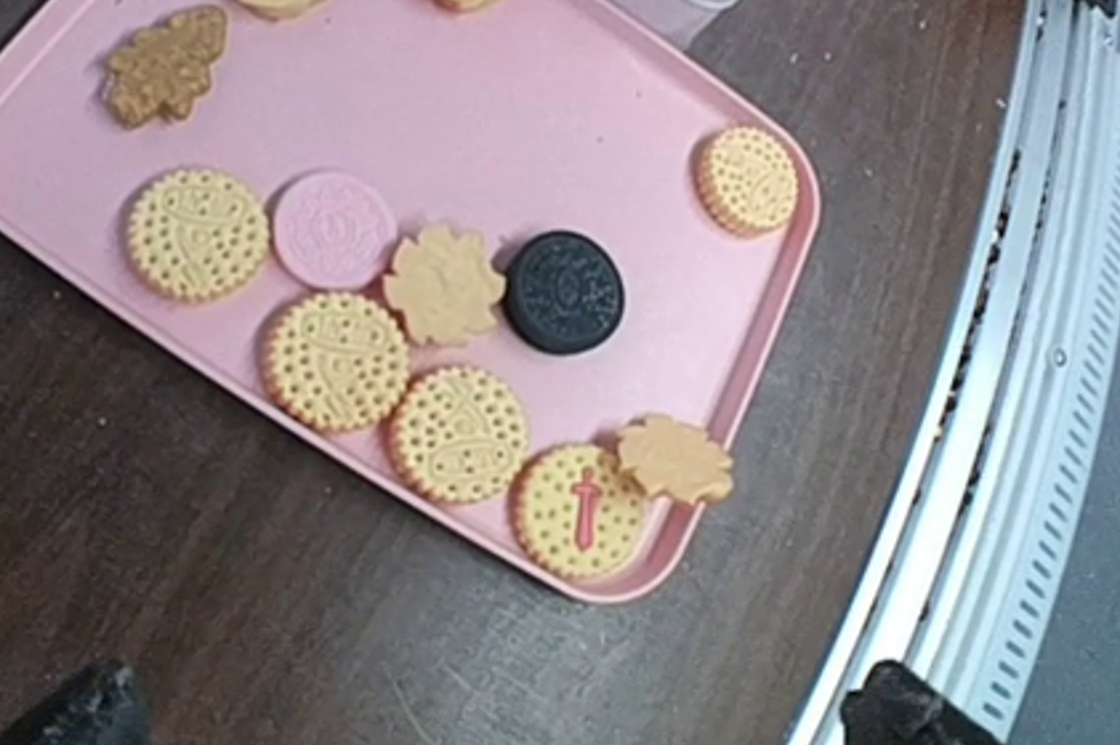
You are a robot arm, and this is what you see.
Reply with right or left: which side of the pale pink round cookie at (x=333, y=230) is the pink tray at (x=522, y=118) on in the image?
right

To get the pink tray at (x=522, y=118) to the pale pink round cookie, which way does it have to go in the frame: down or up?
down

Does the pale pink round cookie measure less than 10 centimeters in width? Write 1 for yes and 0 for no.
1

